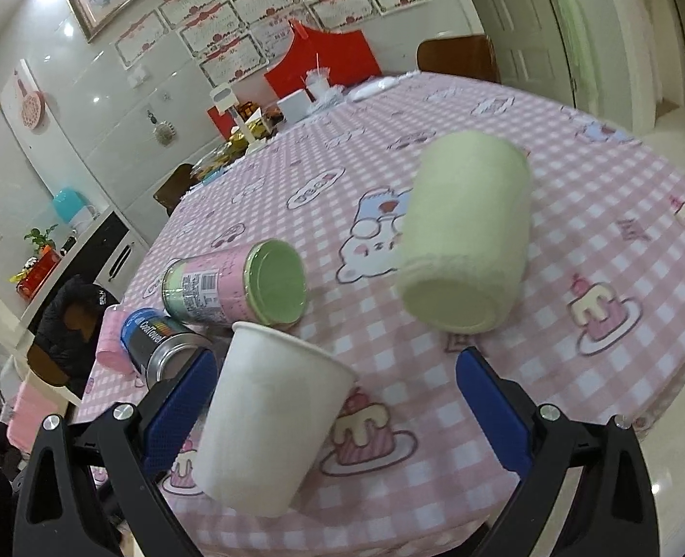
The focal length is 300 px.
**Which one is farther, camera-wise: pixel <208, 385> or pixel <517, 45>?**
Pixel <517, 45>.

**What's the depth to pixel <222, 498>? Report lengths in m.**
0.103 meters.

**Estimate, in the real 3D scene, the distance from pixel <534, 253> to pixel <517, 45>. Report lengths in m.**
2.323 meters.

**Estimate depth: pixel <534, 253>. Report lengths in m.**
0.172 meters.

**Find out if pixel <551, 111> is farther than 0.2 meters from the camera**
Yes.

